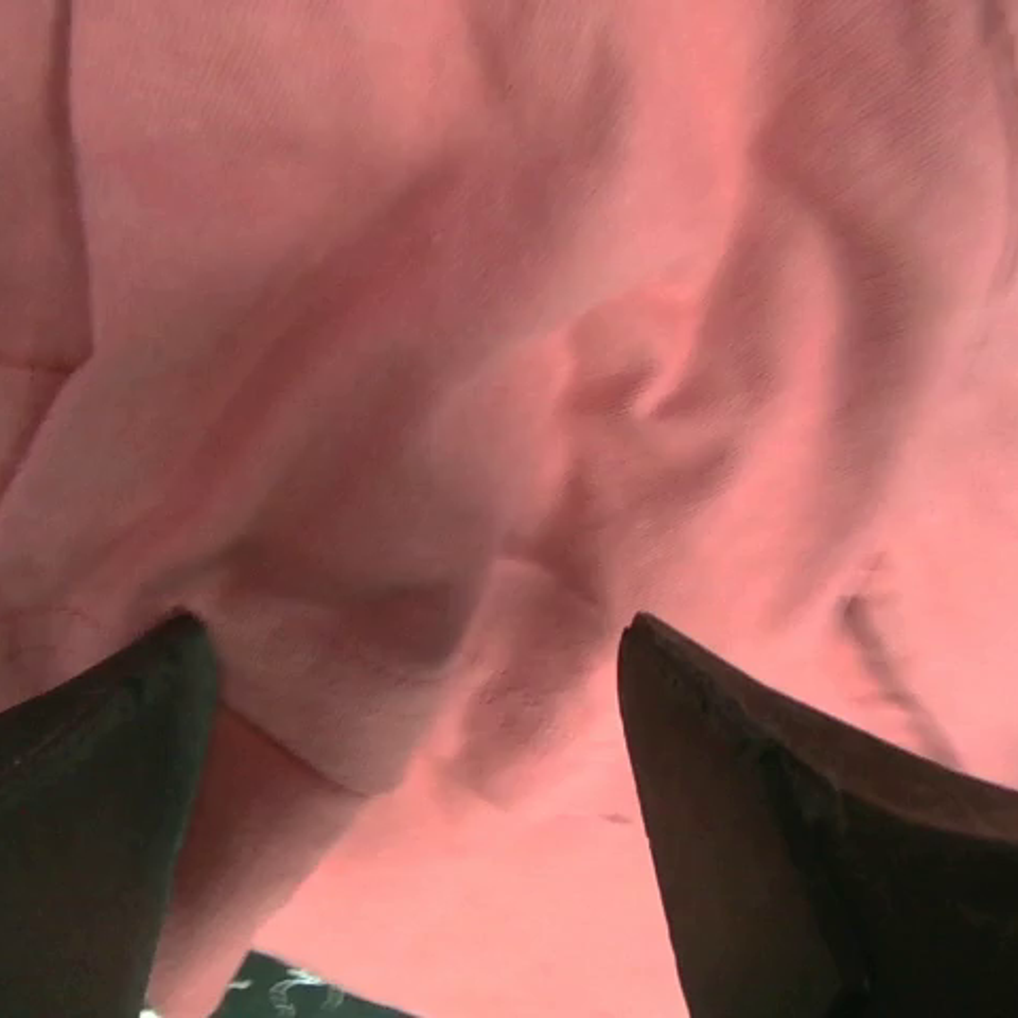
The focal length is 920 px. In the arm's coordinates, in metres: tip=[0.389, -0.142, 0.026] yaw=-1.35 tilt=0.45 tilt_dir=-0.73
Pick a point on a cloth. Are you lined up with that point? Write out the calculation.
Cloth: at (414, 334)
Where the gripper would land: (405, 626)
Gap right in the image ≈ 0.001 m
Gap up in the image ≈ 0.051 m
Image right, in the arm's axes = (cos(yaw), sin(yaw)) = (cos(-1.35), sin(-1.35)) = (0.219, -0.976)
Image up, in the arm's axes = (-sin(yaw), cos(yaw)) = (0.976, 0.219)
Move = gap right * image right + gap up * image up = 0.001 * (0.219, -0.976) + 0.051 * (0.976, 0.219) = (0.050, 0.010) m
Goal = tip + move = (0.389, -0.142) + (0.050, 0.010) = (0.439, -0.132) m
Distance to move = sqrt(0.050^2 + 0.010^2) = 0.051 m
Lined up (within 0.02 m)? 0.051 >= 0.02, so no
